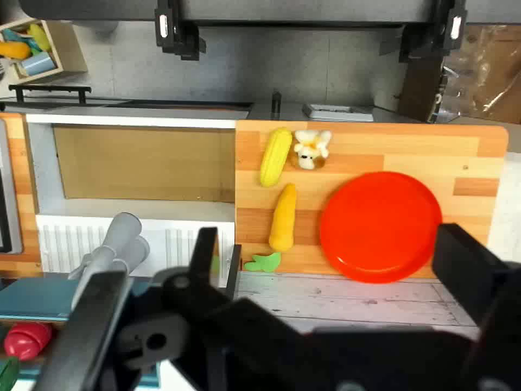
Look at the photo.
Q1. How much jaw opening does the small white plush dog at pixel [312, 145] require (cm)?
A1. 5 centimetres

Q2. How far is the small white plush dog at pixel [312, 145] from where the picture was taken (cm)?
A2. 55 centimetres

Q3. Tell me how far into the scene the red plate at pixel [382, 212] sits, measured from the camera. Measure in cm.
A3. 62 centimetres

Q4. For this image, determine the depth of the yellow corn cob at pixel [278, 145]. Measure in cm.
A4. 55 centimetres

